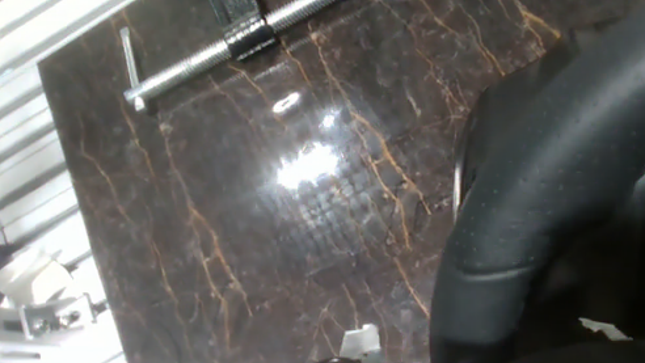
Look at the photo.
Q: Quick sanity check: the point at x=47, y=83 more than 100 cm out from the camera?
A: no
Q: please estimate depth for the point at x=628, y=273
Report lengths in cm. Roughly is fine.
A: around 24 cm
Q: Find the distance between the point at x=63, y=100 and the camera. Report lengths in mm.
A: around 555 mm
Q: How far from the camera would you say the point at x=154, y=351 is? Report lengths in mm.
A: around 444 mm
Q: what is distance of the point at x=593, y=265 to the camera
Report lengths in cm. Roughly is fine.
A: around 24 cm
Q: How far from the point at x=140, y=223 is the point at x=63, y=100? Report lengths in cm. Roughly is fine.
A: around 15 cm
